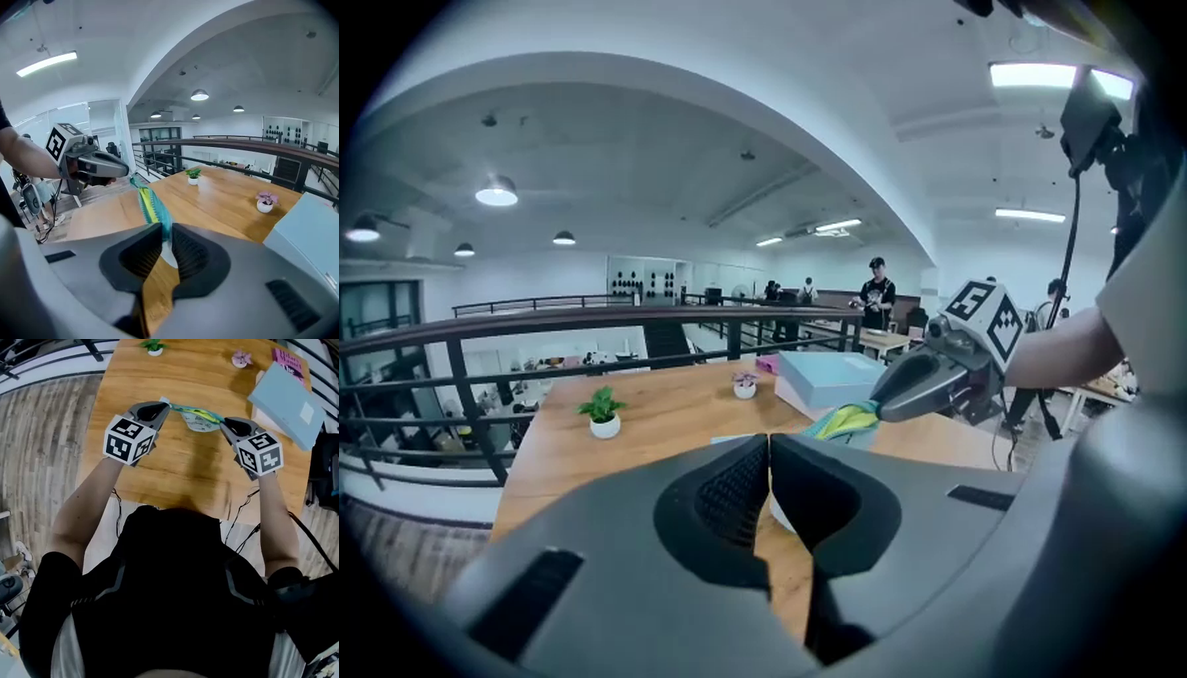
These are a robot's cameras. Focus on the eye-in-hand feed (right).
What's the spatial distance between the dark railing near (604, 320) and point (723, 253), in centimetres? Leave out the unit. 617.1
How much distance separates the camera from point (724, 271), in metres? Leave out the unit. 6.238
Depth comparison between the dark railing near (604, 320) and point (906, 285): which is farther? point (906, 285)
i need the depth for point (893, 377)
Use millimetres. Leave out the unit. 214
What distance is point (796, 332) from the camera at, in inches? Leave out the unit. 100.3
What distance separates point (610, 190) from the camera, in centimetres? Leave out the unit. 320.7
